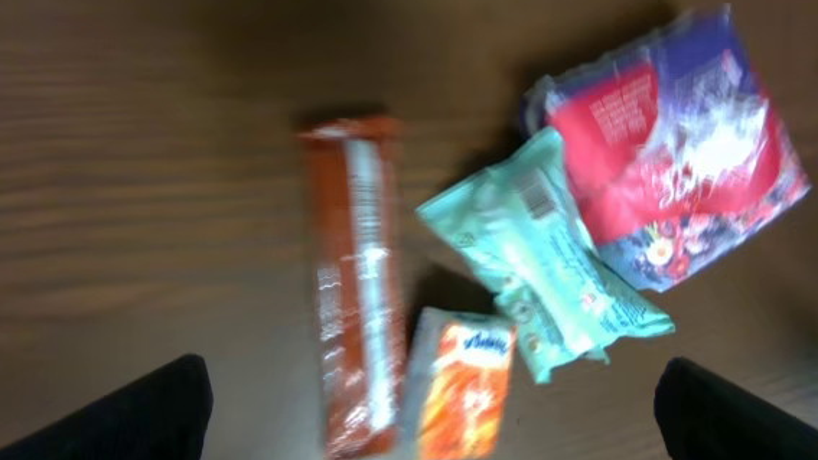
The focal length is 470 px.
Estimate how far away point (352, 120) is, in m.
0.243
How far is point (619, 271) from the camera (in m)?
0.247
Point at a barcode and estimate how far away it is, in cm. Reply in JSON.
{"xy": [531, 182], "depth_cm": 23.6}
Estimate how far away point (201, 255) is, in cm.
23.7
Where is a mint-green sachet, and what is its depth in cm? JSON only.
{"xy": [505, 218], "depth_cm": 23.8}
